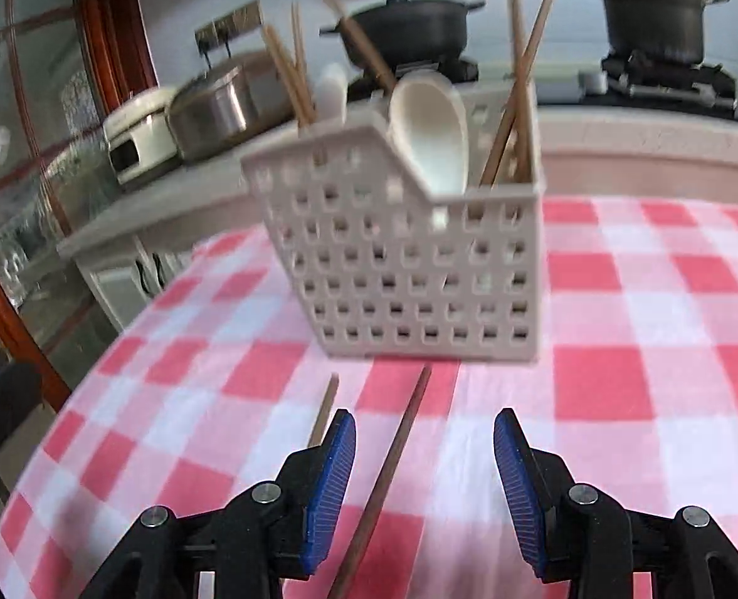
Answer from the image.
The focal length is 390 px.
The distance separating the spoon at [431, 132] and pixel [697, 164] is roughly 35.1 cm.
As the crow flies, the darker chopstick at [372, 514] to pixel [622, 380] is 15.4 cm.
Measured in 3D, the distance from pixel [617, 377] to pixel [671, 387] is 3.4 cm.
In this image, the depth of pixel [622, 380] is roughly 17.9 cm.
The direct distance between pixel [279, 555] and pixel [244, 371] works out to 23.4 cm.
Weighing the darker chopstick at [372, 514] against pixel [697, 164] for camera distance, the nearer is the darker chopstick at [372, 514].
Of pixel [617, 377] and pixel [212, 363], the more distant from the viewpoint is pixel [212, 363].
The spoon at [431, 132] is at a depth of 18.0 cm.
